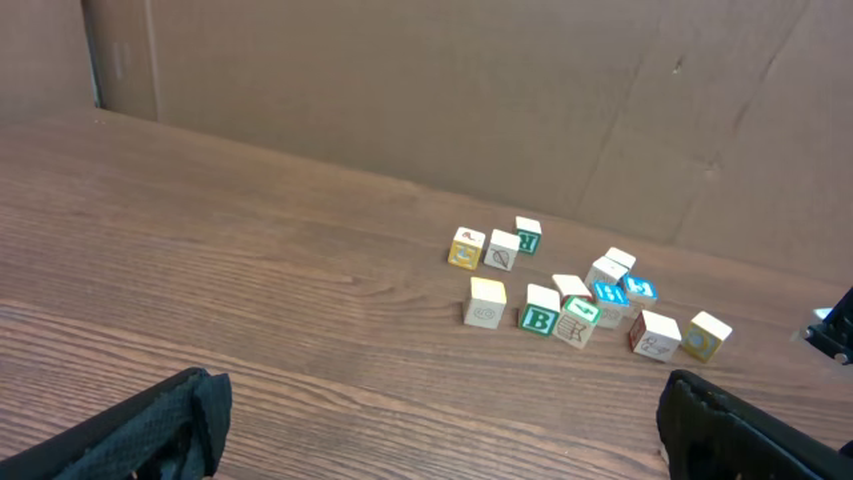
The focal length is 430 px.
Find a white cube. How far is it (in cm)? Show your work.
Position in the image: (487, 300)
Opposite edges: (481, 325), (490, 280)
Apparent size = √((490 − 481)² + (325 − 280)²) = 46 px
Physical size ≈ 4.1 cm
Depth = focal length × physical size ÷ apparent size = 430 × 4.1 ÷ 46 = 38.3 cm
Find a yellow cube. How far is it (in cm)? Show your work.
Position in the image: (709, 332)
Opposite edges: (691, 353), (716, 320)
Apparent size = √((716 − 691)² + (353 − 320)²) = 41 px
Physical size ≈ 3.9 cm
Depth = focal length × physical size ÷ apparent size = 430 × 3.9 ÷ 41 = 40.9 cm
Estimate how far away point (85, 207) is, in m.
0.414
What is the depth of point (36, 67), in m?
0.572
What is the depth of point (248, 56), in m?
0.610
